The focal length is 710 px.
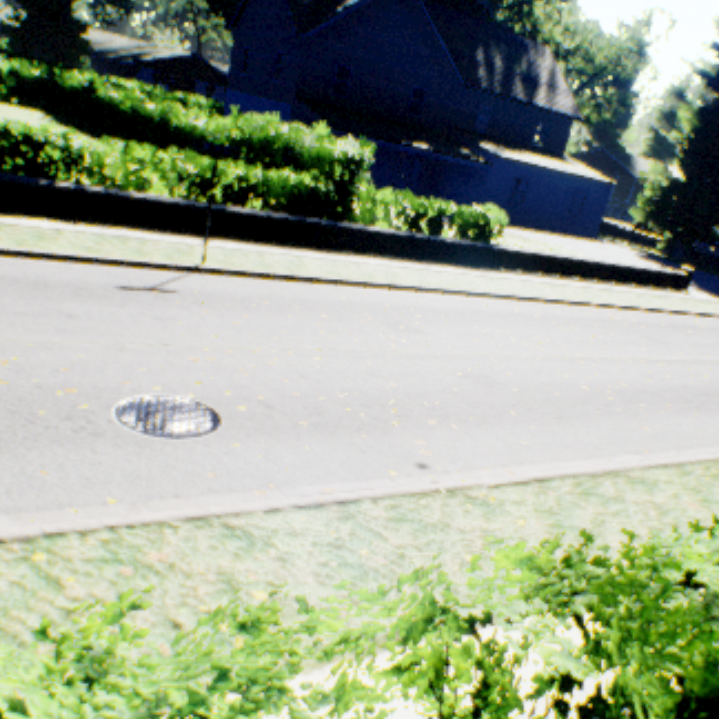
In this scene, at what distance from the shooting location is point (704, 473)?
9.45 metres

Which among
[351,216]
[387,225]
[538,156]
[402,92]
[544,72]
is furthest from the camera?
[544,72]

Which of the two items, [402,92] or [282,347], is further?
[402,92]

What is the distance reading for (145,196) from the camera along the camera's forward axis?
17209 millimetres

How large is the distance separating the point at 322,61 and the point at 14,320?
106 ft

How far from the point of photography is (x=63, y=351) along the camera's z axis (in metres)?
9.34

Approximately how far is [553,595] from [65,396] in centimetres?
629

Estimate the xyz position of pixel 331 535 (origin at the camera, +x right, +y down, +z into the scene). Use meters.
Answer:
(-0.22, 1.57, 6.24)

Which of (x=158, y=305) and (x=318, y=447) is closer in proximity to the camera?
(x=318, y=447)

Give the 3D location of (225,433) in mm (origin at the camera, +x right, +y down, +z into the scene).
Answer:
(-1467, 848, 8017)

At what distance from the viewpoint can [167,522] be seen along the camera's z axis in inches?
236

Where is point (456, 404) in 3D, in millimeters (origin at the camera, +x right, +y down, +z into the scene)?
(1460, 690, 10391)

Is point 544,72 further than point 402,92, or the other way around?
point 544,72

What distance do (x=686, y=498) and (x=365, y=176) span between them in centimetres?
1536

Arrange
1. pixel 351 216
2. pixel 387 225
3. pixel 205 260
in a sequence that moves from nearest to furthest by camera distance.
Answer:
pixel 205 260
pixel 351 216
pixel 387 225

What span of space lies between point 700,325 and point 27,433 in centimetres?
2046

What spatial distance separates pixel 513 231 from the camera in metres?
37.1

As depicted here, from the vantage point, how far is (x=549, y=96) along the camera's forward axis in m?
47.2

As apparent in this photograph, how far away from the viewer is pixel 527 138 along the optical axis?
46762mm

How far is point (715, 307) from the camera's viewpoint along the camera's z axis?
2576 centimetres

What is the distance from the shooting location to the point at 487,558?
637cm

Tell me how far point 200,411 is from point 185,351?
6.60 ft

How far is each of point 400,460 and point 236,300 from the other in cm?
618
